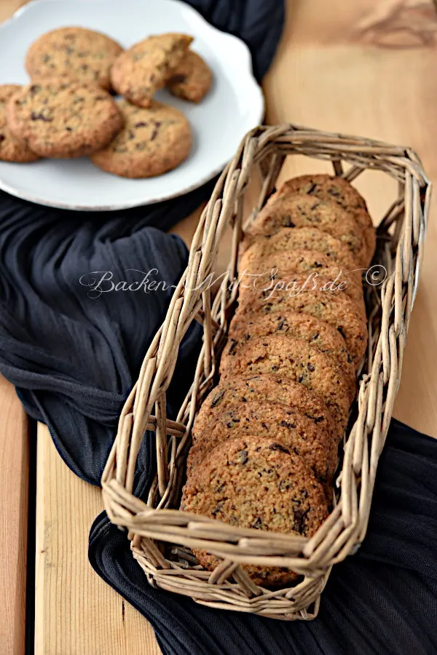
Input: Longest side of the golden brown cookie at (274, 428) — how long?
A) 4.1 in B) 2.6 in C) 1.6 in
Output: B
Input: Tell me the width of the almond cookie at (256, 495) in the real world.
A) 2.7 in B) 0.8 in C) 1.5 in D) 4.9 in
Output: A
Input: In the real world, how wide is the wicker basket?
A) 2.3 in B) 4.9 in
Output: B
